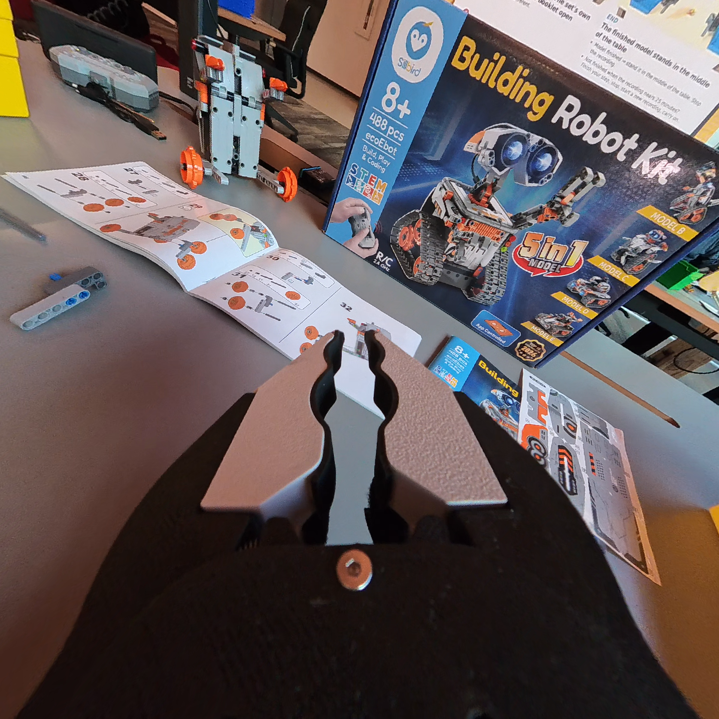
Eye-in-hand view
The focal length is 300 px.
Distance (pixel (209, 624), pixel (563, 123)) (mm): 357
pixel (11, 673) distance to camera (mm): 102
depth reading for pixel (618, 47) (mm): 302
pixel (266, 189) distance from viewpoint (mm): 414
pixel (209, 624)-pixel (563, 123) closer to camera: pixel (209, 624)
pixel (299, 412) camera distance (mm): 87
